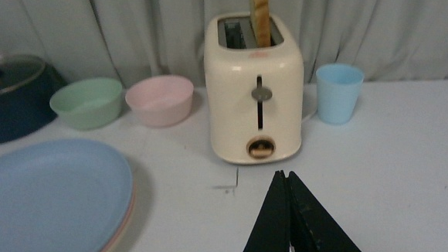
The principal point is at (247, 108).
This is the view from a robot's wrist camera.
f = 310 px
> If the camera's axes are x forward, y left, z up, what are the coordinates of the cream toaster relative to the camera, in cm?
(37.6, -1.0, 2.9)
